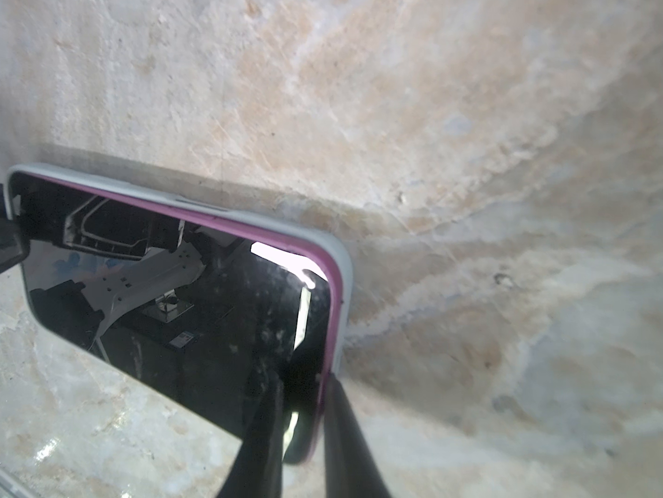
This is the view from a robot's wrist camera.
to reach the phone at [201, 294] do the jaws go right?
no

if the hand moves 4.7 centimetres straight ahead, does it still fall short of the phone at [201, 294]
no

